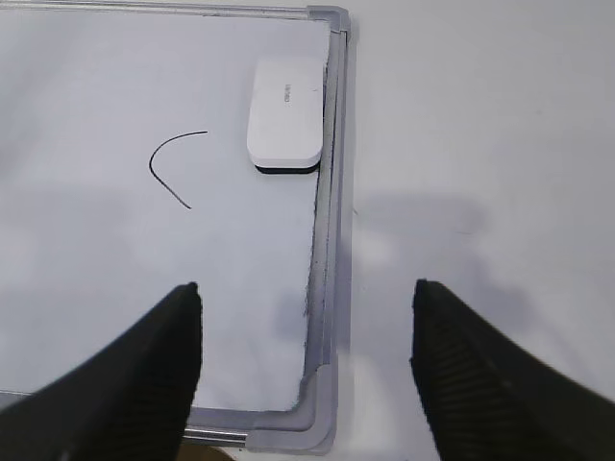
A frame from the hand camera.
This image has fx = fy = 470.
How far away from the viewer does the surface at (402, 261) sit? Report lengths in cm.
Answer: approximately 35.7 centimeters
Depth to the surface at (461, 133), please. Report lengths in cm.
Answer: approximately 43.2 centimeters
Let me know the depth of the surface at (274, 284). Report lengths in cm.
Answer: approximately 33.7 centimeters
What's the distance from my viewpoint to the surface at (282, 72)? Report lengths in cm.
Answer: approximately 45.3 centimeters
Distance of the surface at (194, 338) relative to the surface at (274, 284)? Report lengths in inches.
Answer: approximately 8.9 inches
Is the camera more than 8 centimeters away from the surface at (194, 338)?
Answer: yep
